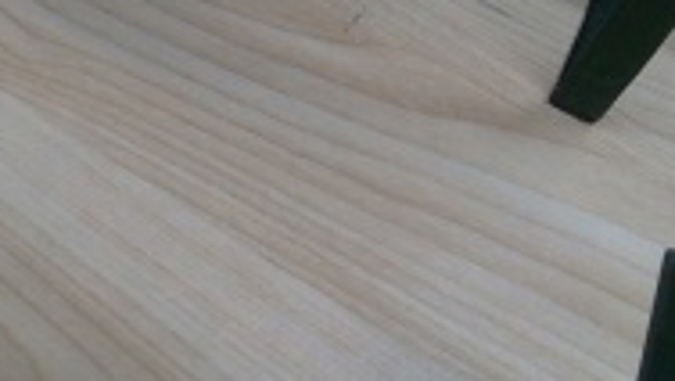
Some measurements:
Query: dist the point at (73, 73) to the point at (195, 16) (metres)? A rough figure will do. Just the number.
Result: 0.06
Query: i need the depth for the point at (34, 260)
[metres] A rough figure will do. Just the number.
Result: 0.18
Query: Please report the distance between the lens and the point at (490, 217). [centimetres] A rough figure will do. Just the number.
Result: 25
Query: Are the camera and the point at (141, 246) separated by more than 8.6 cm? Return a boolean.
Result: True
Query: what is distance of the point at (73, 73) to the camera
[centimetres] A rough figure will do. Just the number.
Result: 23
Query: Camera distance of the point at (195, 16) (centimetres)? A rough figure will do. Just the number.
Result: 27
